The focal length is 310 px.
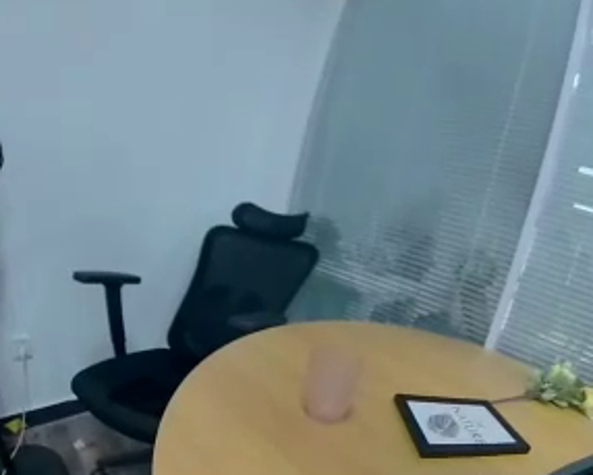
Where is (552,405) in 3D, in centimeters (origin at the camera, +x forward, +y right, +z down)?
(46.6, 55.7, 35.4)

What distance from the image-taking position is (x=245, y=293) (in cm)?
127.9

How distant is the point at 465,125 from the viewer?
1.012 m

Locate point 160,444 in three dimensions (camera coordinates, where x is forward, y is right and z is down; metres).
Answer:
(0.325, -0.176, 0.225)

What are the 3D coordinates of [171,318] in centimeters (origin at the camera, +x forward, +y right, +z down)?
(146.6, -59.1, 34.4)

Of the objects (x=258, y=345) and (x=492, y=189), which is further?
(x=492, y=189)

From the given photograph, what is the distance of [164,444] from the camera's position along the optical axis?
326mm

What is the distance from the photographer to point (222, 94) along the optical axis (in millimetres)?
1436

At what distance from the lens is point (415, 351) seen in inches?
28.31

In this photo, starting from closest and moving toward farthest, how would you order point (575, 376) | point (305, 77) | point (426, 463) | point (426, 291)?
point (426, 463) → point (575, 376) → point (426, 291) → point (305, 77)

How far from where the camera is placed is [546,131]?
2.630 ft

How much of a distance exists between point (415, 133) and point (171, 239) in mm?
1081

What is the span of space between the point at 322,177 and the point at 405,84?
0.525m

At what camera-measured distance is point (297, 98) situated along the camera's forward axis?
61.39 inches

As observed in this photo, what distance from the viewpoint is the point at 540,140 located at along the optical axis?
0.814m

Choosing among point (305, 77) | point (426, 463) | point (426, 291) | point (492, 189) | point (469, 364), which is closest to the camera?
point (426, 463)

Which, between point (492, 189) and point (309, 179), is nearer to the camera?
point (492, 189)

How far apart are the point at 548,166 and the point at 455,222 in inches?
13.97

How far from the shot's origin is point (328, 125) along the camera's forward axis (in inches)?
58.49

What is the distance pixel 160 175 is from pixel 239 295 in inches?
23.43

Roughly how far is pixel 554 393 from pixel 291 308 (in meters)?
1.227

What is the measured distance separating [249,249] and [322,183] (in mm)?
432

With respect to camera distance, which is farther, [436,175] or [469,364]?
[436,175]
